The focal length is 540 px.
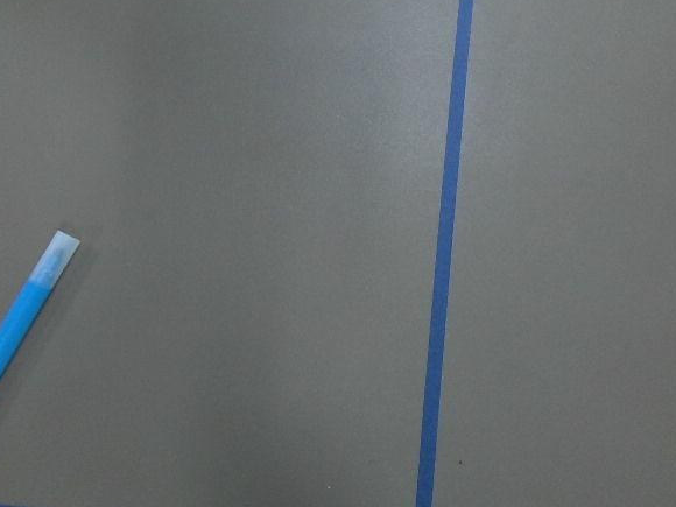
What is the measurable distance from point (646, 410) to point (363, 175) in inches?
9.35

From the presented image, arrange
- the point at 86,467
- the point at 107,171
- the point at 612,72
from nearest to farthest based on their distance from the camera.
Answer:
1. the point at 86,467
2. the point at 107,171
3. the point at 612,72

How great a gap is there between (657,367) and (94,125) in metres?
0.405

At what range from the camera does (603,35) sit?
0.384 meters

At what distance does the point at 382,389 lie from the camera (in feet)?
1.128

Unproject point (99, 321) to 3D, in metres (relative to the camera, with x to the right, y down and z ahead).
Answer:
(-0.152, 0.043, 0.342)

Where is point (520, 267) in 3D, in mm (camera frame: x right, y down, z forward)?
(121, 9, 359)

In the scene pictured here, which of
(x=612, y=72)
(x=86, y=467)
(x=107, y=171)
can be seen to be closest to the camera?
(x=86, y=467)

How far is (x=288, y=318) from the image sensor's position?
0.347 m

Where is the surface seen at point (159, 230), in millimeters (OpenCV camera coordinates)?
(-118, -15, 351)

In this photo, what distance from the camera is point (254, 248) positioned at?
0.352 metres

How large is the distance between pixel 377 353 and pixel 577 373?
130 mm

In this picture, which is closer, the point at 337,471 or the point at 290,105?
the point at 337,471

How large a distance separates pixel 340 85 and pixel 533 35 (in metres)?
0.142

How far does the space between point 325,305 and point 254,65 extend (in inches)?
6.79

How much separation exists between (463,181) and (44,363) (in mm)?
296

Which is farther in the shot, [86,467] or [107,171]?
[107,171]

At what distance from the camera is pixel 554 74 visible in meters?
0.379

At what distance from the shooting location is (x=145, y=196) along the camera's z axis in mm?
354

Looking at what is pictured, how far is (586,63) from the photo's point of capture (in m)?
0.381

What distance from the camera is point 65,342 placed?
0.339 metres

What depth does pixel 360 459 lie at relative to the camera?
33.8cm
